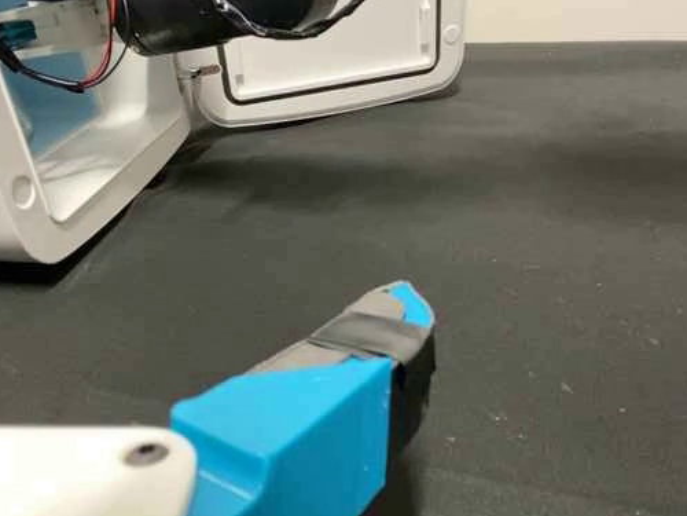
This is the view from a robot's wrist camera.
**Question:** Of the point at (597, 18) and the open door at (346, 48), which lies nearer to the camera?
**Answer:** The open door at (346, 48).

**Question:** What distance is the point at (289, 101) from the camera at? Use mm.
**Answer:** 559 millimetres.

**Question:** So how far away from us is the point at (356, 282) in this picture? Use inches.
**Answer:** 13.5 inches.

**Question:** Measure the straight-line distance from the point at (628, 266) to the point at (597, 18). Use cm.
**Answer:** 47.3 centimetres.

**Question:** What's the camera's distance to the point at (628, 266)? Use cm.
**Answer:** 34.2 centimetres.

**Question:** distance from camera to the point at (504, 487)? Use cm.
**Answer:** 22.7 centimetres.

